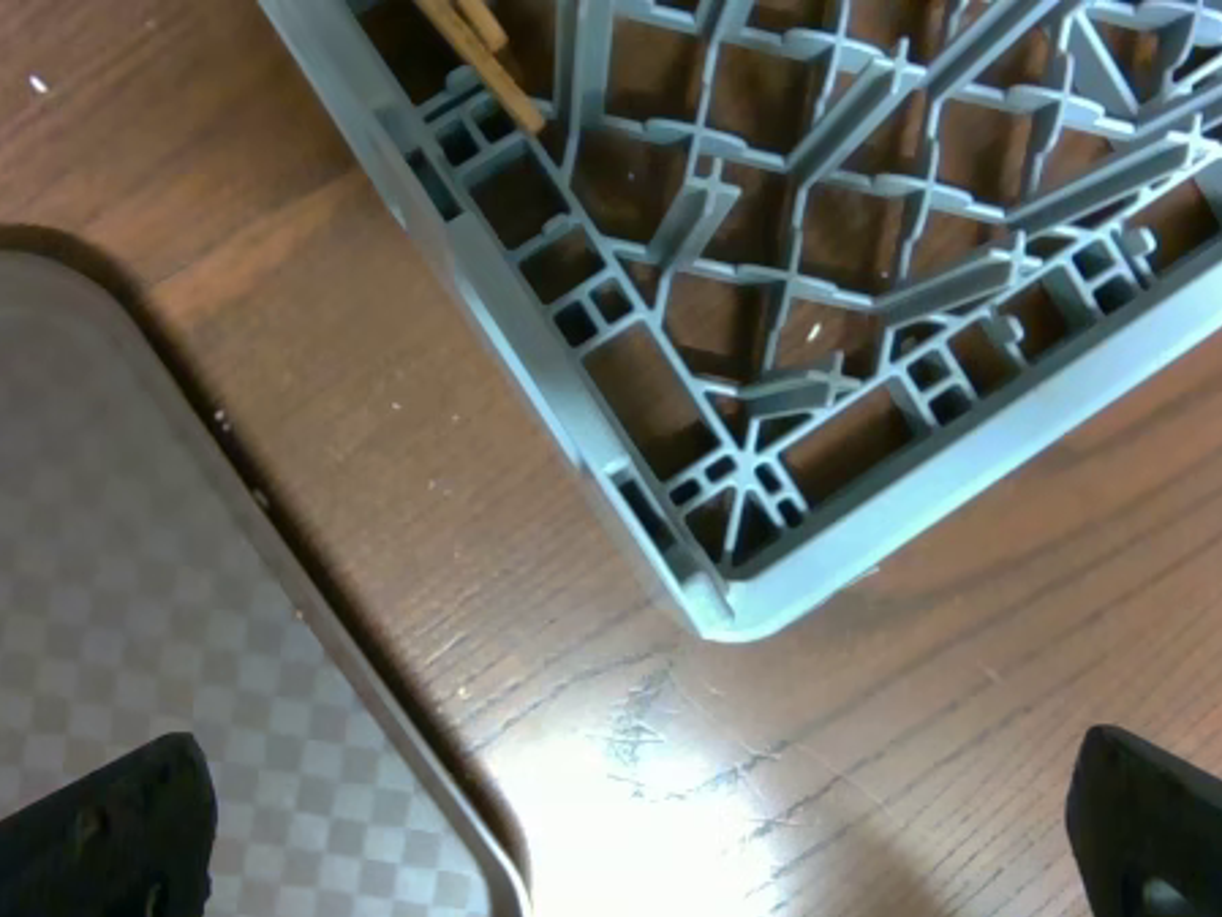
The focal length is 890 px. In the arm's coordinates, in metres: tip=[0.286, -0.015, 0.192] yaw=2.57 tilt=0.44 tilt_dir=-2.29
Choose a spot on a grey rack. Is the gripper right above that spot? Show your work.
Grey rack: at (1187, 112)
Spot straight below the gripper: (582, 591)
Error right in the image ≈ 0.197 m
Error up in the image ≈ 0.159 m
Image right, in the arm's axes = (cos(yaw), sin(yaw)) = (cos(2.57), sin(2.57)) = (-0.841, 0.541)
Image up, in the arm's axes = (-sin(yaw), cos(yaw)) = (-0.541, -0.841)
Move = error right × image right + error up × image up = 0.197 × (-0.841, 0.541) + 0.159 × (-0.541, -0.841) = (-0.252, -0.027) m
New position = tip + move = (0.286, -0.015) + (-0.252, -0.027) = (0.034, -0.042) m
Length of the move = √((-0.252)² + (-0.027)²) = 0.253 m
Lined up (within 0.02 m)? 0.253 ≥ 0.02, so no
